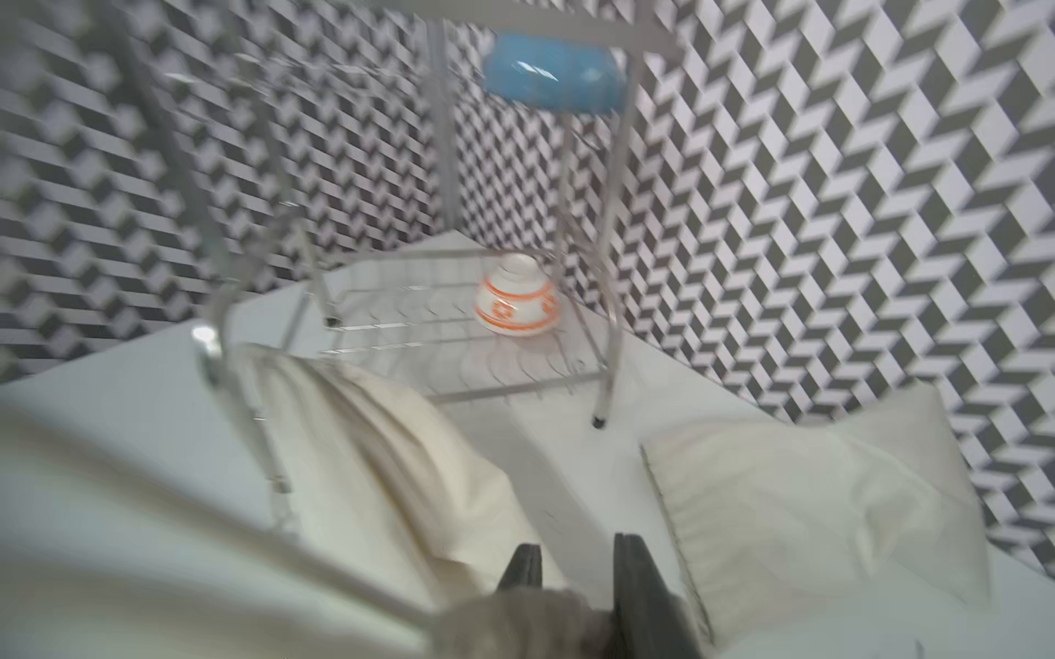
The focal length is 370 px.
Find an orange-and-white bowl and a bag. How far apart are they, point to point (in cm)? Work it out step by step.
Orange-and-white bowl: at (517, 303), depth ≈ 45.3 cm
Bag: at (371, 457), depth ≈ 19.5 cm
Difference in the image plane ≈ 11.6 cm
Depth difference = 45.3 - 19.5 = 25.8 cm
Straight-line distance = √(difference in the image plane² + depth difference²) = √(11.6² + 25.8²) = 28.3 cm
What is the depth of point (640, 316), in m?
0.537
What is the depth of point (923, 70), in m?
0.270
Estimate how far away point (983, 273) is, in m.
0.290
